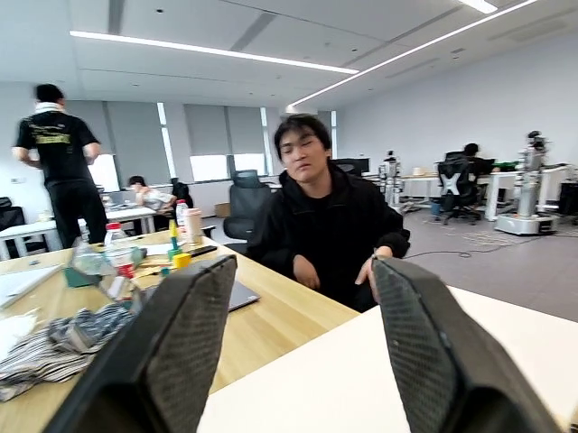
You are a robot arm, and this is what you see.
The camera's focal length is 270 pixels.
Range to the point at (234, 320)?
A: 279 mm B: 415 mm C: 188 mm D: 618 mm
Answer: D
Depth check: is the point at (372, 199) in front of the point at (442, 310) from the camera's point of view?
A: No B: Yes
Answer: A
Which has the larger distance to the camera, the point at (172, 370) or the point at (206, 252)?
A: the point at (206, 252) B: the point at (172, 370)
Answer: A
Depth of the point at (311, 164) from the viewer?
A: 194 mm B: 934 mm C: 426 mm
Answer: B
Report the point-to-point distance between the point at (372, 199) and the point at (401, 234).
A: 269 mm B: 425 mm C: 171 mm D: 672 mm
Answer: C
